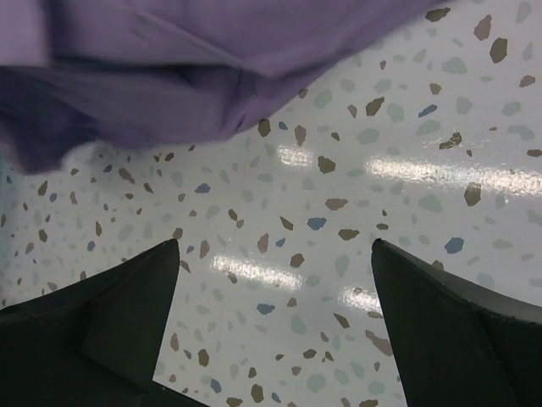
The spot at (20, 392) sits 6.3 centimetres from the camera.
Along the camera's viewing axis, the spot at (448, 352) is 8.3 centimetres out.
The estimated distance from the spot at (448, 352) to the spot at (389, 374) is 24.6 centimetres.
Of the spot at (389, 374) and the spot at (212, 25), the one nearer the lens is the spot at (212, 25).
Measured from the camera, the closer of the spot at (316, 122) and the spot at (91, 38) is the spot at (91, 38).
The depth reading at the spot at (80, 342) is 7.6 centimetres.
